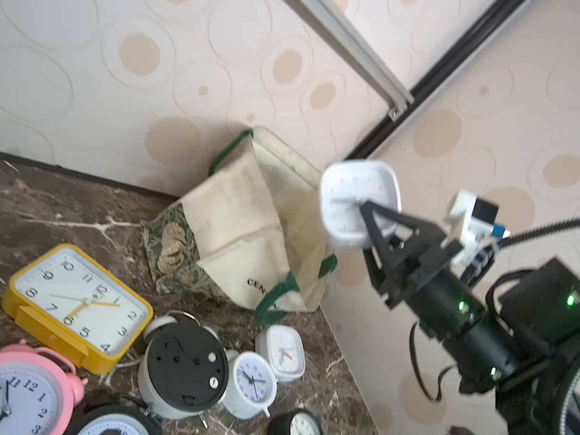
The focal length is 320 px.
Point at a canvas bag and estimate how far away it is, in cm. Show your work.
Pixel: (235, 243)
Endpoints: (198, 186), (313, 310)
Apparent span = √((313 − 198)² + (310 − 186)²) = 169 px
Physical span ≈ 25.8 cm
Distance from the camera = focal length × physical span ÷ apparent span = 320 × 25.8 ÷ 169 = 48.9 cm
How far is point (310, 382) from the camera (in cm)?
64.5
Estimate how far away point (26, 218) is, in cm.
44.7
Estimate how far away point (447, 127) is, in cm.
71.7
